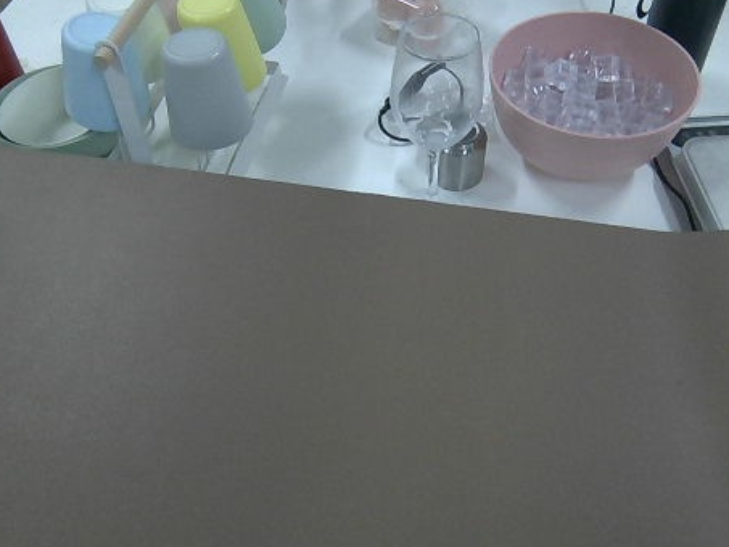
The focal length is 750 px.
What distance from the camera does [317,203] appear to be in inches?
23.29

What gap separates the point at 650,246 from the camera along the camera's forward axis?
55.1cm

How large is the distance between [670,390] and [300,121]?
496 mm

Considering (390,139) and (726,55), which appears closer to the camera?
(390,139)

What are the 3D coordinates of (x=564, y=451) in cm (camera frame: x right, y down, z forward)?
(12.2, 10.8, 45.0)

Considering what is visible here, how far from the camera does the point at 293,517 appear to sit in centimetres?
43.1

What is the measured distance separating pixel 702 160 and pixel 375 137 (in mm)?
324

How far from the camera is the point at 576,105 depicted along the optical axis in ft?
2.347

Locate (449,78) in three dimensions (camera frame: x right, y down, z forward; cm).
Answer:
(6.5, -14.8, 57.0)

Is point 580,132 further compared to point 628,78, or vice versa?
point 628,78

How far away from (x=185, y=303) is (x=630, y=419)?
31.0 cm

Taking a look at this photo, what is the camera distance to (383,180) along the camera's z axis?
2.466 feet

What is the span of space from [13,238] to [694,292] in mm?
504

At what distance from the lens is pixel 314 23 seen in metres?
0.938

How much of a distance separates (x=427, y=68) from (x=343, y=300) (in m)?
0.188

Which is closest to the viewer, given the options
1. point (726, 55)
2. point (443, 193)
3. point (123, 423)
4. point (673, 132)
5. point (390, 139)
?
point (123, 423)

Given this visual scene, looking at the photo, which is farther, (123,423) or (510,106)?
(510,106)

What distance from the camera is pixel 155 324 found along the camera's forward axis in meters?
0.523

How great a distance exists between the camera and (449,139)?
2.010 ft

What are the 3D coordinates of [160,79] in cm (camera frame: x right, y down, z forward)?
(-19.3, -18.4, 72.1)

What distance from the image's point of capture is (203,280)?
0.547 meters

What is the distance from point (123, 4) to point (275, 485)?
1.497 ft

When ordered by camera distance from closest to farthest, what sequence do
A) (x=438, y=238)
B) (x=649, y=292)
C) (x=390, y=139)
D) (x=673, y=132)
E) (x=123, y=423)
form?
1. (x=123, y=423)
2. (x=649, y=292)
3. (x=438, y=238)
4. (x=673, y=132)
5. (x=390, y=139)
